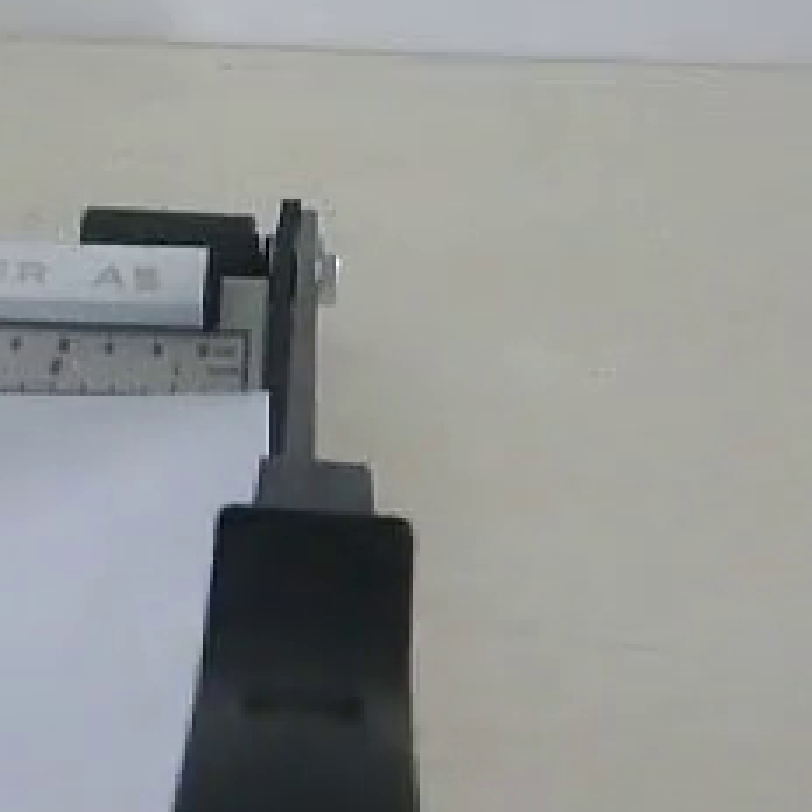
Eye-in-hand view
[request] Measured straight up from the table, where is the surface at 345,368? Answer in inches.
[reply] Its height is 0.0 in.
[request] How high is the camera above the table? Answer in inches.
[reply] The camera is at 11.8 in.
